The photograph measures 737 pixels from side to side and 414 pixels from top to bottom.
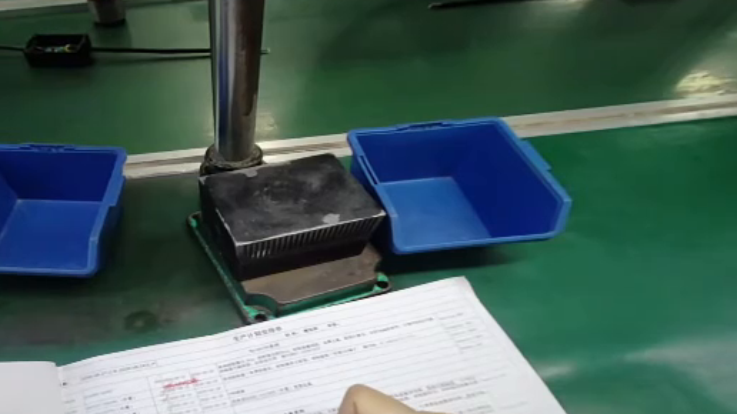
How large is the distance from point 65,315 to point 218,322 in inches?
4.37

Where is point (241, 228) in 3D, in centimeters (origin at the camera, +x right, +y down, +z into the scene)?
(-6.9, 1.3, 25.0)

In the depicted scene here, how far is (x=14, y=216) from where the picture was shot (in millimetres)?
312

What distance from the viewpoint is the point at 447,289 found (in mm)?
321

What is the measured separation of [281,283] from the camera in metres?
0.29

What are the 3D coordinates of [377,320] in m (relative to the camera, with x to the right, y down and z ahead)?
(0.009, 0.096, 0.296)

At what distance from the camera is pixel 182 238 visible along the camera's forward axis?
33.5 centimetres

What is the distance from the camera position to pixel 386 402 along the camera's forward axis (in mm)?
195

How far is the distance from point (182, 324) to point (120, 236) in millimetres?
118

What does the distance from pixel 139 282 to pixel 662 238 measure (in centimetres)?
40.1

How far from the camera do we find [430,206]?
414 mm

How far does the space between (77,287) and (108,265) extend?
0.107ft

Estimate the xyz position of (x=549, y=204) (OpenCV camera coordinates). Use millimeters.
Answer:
(113, 4, 365)

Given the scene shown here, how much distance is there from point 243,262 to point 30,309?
0.17 metres

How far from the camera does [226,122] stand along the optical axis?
0.33 metres

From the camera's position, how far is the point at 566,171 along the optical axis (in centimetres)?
47.9

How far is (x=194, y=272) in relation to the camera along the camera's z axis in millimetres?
312
